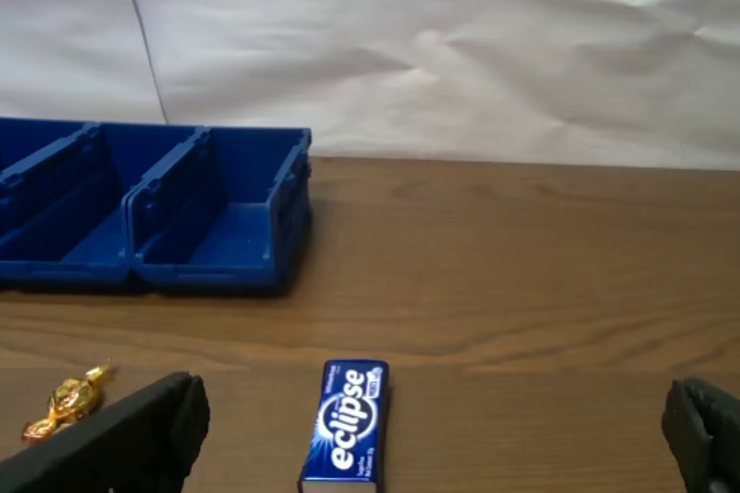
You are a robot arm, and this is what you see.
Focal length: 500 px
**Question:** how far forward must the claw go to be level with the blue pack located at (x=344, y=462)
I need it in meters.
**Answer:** That'd be 0.080 meters.

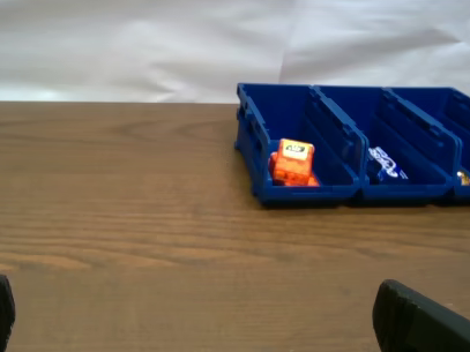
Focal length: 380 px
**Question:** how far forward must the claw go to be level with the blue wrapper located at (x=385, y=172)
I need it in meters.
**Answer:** That'd be 0.298 meters.

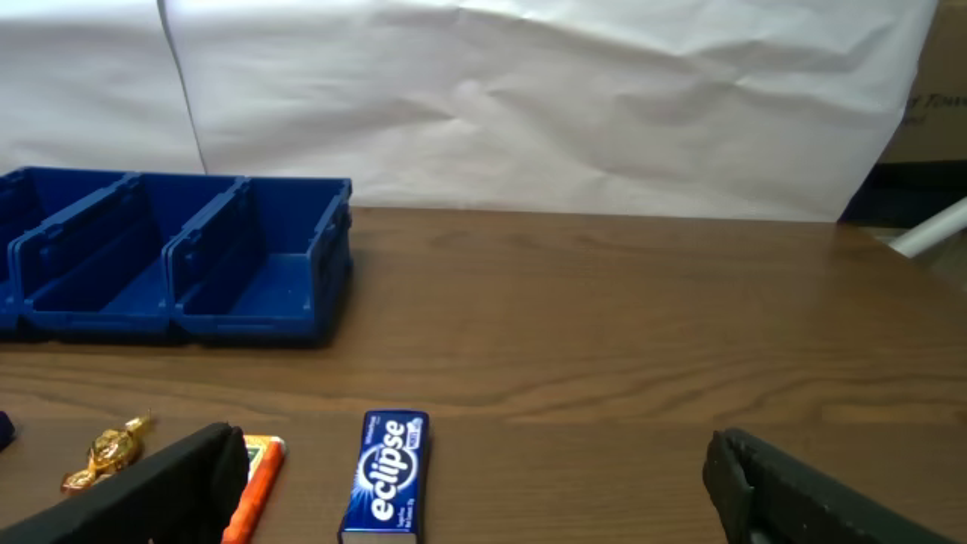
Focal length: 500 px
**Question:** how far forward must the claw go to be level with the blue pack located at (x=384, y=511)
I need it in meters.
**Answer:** That'd be 0.081 meters.

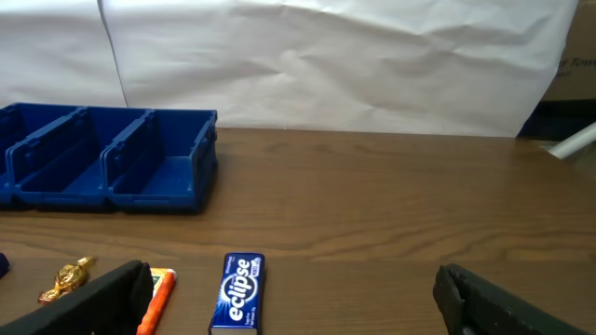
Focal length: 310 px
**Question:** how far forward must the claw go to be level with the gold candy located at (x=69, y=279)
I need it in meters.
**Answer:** That'd be 0.115 meters.

